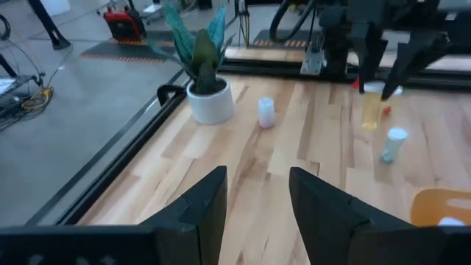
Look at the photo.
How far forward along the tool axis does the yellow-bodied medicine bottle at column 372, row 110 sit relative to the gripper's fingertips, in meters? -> 0.224 m
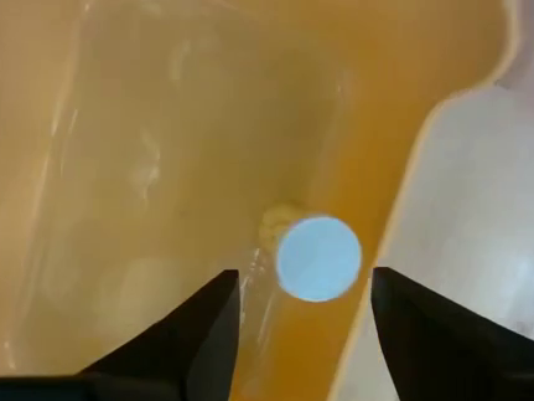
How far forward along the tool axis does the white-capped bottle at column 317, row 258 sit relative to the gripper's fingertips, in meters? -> 0.014 m
